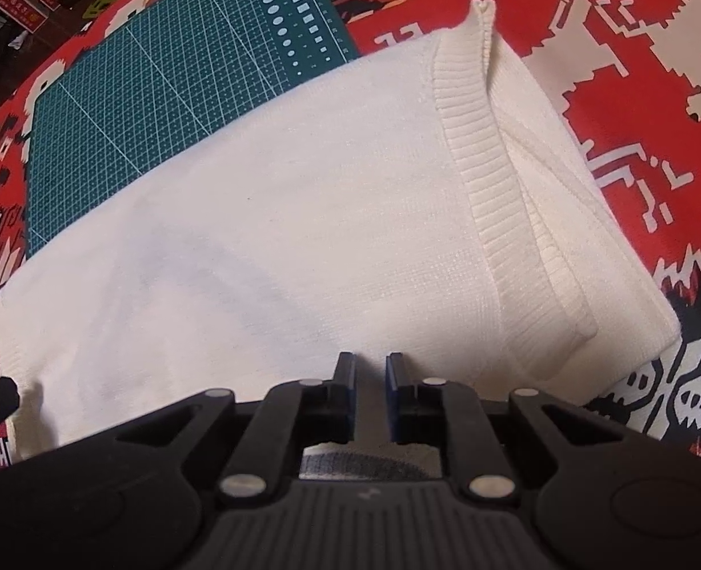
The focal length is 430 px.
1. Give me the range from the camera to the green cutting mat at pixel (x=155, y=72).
The camera is 29.0 centimeters from the green cutting mat at pixel (x=155, y=72).
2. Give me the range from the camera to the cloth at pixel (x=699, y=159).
The camera is 16.0 centimeters from the cloth at pixel (x=699, y=159).
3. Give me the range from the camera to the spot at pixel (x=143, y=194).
The camera is 23.7 centimeters from the spot at pixel (x=143, y=194).
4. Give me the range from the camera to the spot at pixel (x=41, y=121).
The camera is 34.0 centimeters from the spot at pixel (x=41, y=121).
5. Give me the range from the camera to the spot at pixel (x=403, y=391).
The camera is 9.9 centimeters from the spot at pixel (x=403, y=391).
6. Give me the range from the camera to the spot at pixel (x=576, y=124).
The camera is 18.5 centimeters from the spot at pixel (x=576, y=124).
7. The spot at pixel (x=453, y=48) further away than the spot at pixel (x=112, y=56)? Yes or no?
No
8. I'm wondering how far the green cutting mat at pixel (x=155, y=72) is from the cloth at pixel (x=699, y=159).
38.2 centimeters
